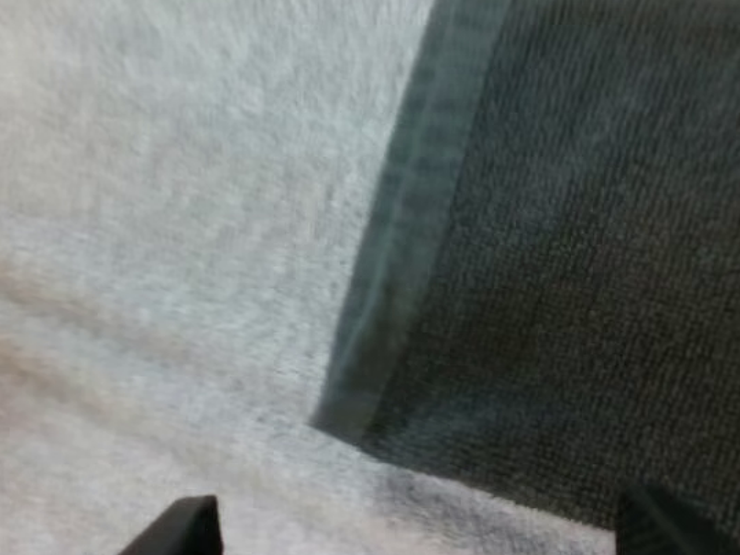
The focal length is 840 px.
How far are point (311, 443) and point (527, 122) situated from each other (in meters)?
0.12

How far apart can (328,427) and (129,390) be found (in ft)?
0.26

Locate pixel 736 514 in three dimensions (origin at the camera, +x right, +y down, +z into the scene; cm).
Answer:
(9.7, 6.3, 22.4)

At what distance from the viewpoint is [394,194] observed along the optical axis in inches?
10.15

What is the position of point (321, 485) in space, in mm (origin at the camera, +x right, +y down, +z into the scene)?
(-16, 68, 272)

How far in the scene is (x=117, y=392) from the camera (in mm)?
301

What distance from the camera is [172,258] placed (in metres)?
0.29

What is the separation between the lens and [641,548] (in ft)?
0.34

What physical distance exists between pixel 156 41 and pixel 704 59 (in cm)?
17.6

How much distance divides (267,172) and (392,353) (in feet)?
0.24

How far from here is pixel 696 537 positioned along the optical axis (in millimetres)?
92

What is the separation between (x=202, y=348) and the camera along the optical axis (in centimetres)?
28.7

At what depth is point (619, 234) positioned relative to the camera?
232mm

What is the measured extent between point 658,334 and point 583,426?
33 mm

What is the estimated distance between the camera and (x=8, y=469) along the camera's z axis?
320 millimetres

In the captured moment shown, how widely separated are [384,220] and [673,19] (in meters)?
0.10

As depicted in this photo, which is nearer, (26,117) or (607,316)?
(607,316)

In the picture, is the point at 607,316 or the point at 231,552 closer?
the point at 607,316

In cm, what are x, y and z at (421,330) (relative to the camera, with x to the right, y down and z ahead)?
(1.6, 1.6, 25.4)

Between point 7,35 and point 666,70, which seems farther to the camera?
point 7,35

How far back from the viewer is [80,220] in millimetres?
304
